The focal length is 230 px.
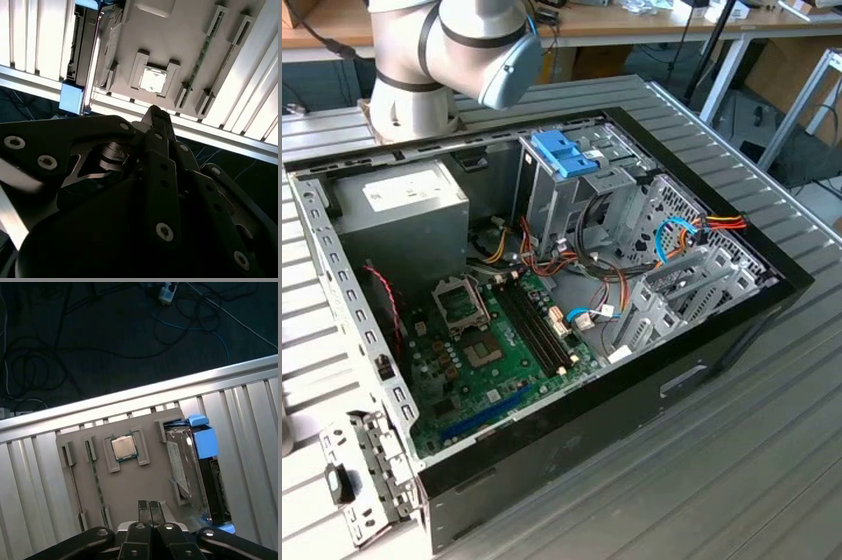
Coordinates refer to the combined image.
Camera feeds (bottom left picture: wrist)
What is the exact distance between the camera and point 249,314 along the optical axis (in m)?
1.271

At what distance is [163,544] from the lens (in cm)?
10.3

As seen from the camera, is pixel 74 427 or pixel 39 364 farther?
pixel 39 364

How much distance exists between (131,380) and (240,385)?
0.863m

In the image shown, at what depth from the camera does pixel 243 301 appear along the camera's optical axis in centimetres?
127.3

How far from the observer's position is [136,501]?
36.1cm

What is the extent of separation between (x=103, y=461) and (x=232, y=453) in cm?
21.2

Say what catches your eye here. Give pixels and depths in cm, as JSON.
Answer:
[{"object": "tray", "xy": [128, 484], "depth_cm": 36.2}, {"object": "disk", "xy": [179, 461], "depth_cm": 28.3}]

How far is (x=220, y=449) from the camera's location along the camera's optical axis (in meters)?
0.382

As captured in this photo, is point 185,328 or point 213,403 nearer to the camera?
point 213,403

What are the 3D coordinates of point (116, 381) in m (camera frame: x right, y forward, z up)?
(-0.118, 1.208, 0.208)

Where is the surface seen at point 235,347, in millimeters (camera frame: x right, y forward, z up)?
(525, 1258, 402)

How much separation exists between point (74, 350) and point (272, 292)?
1136mm

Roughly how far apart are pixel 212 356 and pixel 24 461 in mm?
1136

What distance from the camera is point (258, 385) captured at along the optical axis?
15.39 inches

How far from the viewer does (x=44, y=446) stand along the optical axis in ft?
1.196

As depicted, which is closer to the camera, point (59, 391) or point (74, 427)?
point (74, 427)

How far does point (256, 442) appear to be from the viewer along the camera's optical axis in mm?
386
